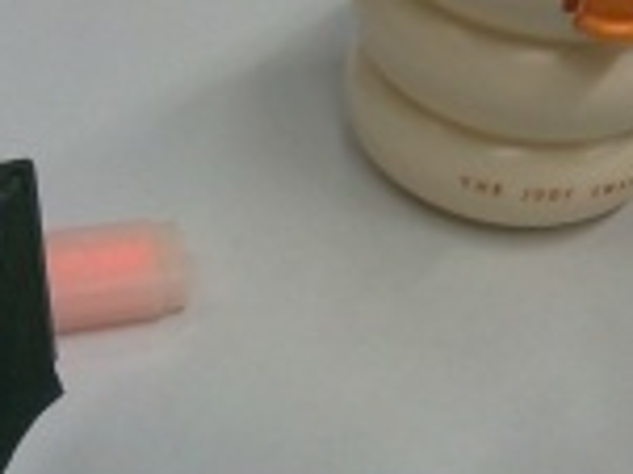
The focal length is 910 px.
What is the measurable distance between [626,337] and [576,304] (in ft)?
0.053

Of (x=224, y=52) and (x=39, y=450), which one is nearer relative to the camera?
(x=39, y=450)

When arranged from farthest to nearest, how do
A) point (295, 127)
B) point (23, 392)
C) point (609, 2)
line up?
point (295, 127), point (609, 2), point (23, 392)

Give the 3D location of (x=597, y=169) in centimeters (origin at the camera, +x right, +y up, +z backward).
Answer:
(7.7, 1.8, -24.4)

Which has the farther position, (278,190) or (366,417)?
(278,190)

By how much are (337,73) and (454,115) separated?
8.6 cm

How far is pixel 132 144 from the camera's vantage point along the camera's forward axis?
0.285 m

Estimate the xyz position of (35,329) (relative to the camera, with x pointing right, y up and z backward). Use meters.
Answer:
(-0.025, -0.008, -0.086)

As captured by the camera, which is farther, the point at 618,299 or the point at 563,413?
the point at 618,299

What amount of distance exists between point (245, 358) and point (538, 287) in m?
0.083

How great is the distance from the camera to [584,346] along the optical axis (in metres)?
0.238

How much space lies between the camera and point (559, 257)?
25.8 cm

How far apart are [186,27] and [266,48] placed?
1.23 inches

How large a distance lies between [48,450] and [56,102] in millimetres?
126

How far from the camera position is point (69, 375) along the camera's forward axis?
0.226 meters

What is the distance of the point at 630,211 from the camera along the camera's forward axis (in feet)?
0.897

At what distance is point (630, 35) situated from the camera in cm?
20.2

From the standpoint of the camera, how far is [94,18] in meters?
0.330

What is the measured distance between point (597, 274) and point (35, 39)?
0.204 m

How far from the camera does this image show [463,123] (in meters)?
0.240

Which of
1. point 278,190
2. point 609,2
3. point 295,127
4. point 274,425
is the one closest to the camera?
point 609,2

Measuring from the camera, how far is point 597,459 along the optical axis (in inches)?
8.44

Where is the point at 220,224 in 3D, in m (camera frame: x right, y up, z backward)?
(-0.027, 0.004, -0.263)
